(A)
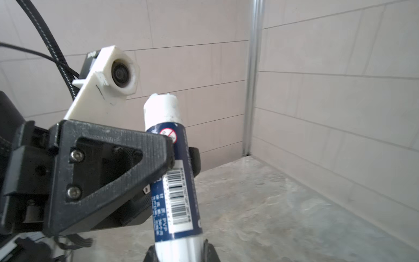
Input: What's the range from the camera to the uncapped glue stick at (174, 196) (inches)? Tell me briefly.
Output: Its depth is about 3.4 inches.
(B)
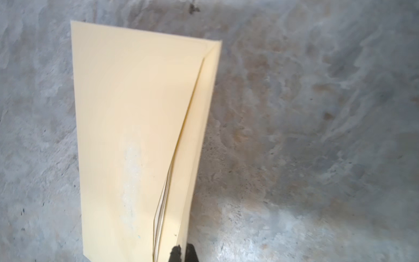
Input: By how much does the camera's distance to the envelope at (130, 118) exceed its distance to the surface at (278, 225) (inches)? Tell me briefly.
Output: 1.3 inches more distance.
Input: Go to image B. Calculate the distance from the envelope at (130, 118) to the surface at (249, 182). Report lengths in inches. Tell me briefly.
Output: Approximately 4.6 inches.
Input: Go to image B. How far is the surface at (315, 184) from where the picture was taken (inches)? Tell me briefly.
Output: 5.0 inches, roughly.
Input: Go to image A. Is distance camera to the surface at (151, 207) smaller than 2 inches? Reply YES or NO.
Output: NO
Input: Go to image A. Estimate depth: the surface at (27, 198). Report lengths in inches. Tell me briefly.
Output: I'd say 3.6 inches.
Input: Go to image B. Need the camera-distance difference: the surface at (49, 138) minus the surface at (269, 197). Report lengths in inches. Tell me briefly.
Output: 2.7 inches more distance.
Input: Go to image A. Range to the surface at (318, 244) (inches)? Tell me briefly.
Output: It's roughly 17.8 inches from the lens.
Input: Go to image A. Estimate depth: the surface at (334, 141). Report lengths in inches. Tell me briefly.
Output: Maybe 23.1 inches.
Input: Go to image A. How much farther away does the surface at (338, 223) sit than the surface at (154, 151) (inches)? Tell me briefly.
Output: It's 16.7 inches deeper.
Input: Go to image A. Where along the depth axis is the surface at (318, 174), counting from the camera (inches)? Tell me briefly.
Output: It's about 25.1 inches away.
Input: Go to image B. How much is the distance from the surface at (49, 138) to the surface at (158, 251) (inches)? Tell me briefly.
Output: Roughly 7.5 inches in a straight line.
